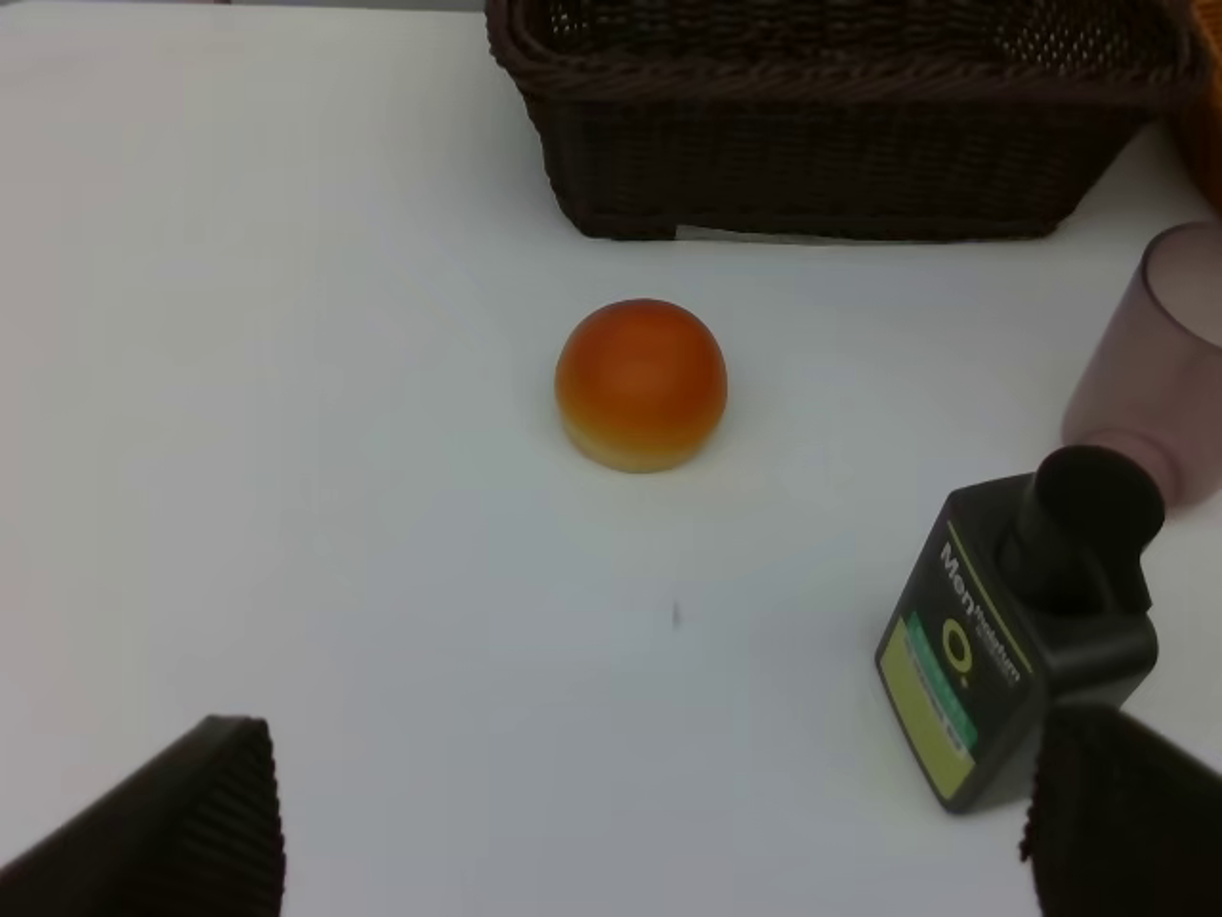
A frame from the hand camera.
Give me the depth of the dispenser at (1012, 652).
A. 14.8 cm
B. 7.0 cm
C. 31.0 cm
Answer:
C. 31.0 cm
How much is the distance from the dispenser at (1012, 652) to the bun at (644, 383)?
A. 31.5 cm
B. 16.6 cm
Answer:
B. 16.6 cm
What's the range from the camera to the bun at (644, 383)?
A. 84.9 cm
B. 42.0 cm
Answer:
B. 42.0 cm
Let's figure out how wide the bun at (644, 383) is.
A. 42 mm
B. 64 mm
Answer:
B. 64 mm
